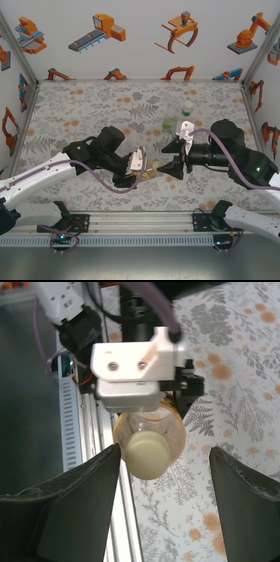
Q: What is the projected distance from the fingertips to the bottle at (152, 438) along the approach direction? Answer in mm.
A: 8 mm
